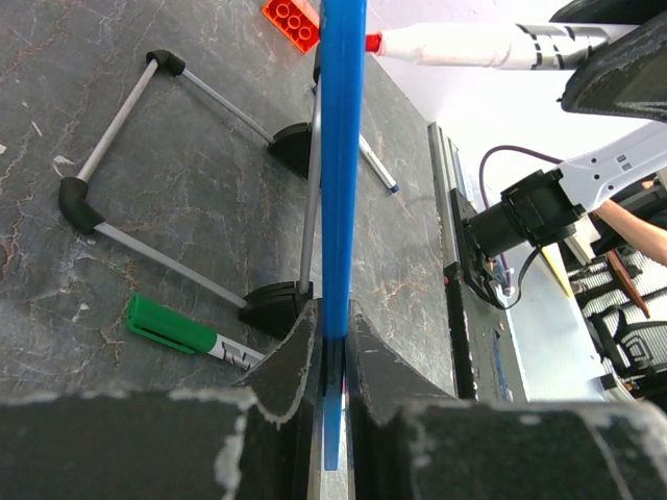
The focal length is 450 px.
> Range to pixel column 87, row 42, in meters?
0.253
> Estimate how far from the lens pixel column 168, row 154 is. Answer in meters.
0.260
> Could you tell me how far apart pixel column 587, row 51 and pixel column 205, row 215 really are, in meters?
0.207
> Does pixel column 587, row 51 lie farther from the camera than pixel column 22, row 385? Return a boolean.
false
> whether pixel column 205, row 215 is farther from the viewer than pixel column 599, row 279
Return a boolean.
false
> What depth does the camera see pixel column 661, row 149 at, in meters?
0.447
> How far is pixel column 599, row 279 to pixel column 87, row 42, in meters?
4.053
